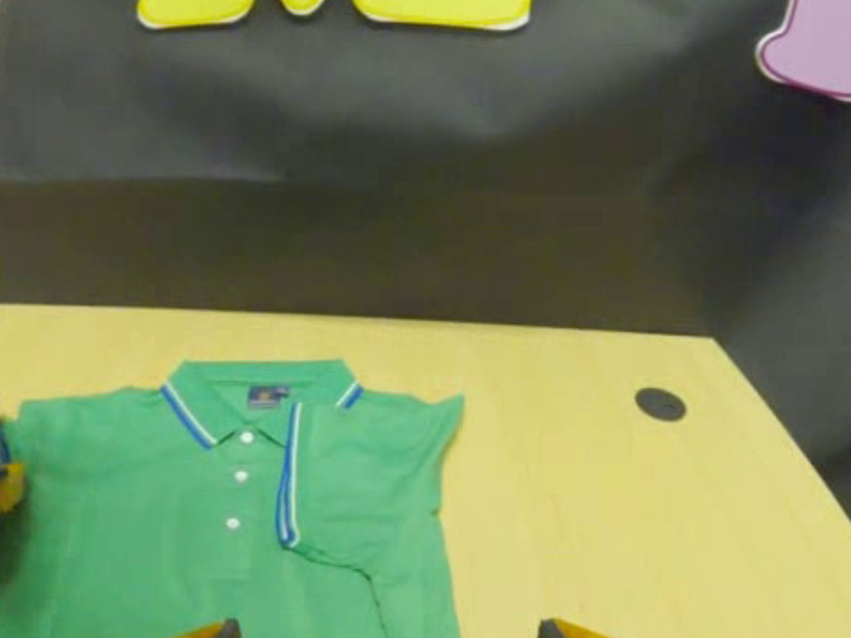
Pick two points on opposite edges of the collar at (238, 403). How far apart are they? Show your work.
Actual size ≈ 16.0 cm
Edges: (170, 405), (351, 402)
Apparent size = √((351 - 170)² + (405 - 402)²) = 181 px
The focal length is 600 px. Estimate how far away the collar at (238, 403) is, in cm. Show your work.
Depth = focal length × actual size / apparent size = 600 × 16.0 / 181 = 53.0 cm
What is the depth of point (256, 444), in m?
0.466
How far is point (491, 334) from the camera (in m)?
0.654
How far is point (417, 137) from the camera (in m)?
0.489
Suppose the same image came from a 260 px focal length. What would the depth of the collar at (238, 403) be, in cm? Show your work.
Depth = focal length × actual size / apparent size = 260 × 16.0 / 181 = 23.0 cm
